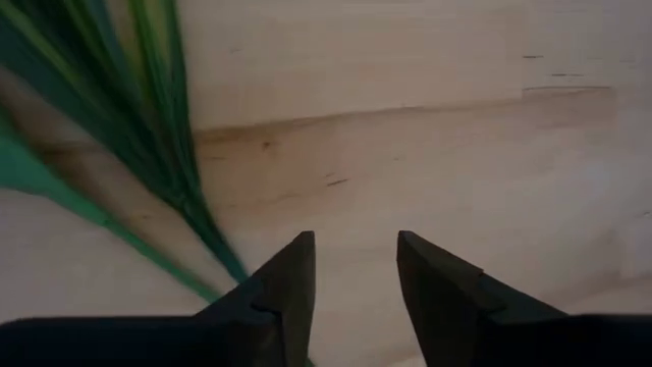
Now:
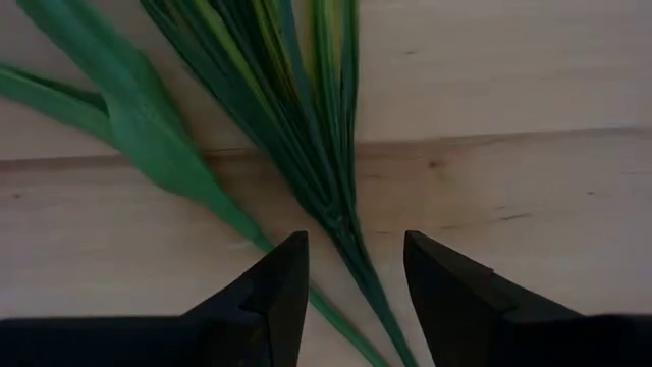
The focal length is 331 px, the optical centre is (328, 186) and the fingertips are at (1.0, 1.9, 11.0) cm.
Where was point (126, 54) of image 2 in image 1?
out of view
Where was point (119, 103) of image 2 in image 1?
out of view
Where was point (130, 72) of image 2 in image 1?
out of view
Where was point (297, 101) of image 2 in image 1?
[125, 93]
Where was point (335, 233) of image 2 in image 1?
[182, 209]
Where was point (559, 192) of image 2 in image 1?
[373, 160]
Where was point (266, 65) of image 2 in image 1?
[91, 63]
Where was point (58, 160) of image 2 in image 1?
out of view
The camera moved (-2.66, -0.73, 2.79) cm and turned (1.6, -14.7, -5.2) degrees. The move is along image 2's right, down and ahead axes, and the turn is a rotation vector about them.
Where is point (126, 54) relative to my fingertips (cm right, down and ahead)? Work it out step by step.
Match in image 1: out of view, so can't triangulate
Estimated depth ≈ 10.3 cm
Right of the camera = (x - centre x) · depth / focal length = (126 - 328) · 10.3 / 331 = -6.3 cm
Down from the camera = (y - centre y) · depth / focal length = (54 - 186) · 10.3 / 331 = -4.1 cm
From the fingertips = (right, down, depth) - fingertips = (-6.3, -4.1, 10.3) - (1.0, 1.9, 11.0) = (-7.3, -6.0, -0.7) cm
Between the fingers? no
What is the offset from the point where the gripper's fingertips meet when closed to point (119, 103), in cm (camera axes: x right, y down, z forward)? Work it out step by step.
Match in image 1: out of view, so can't triangulate
Estimated depth ≈ 10.3 cm
Right of the camera = (x - centre x) · depth / focal length = (119 - 328) · 10.3 / 331 = -6.5 cm
Down from the camera = (y - centre y) · depth / focal length = (103 - 186) · 10.3 / 331 = -2.6 cm
From the fingertips = (right, down, depth) - fingertips = (-6.5, -2.6, 10.3) - (1.0, 1.9, 11.0) = (-7.5, -4.5, -0.7) cm
Between the fingers? no
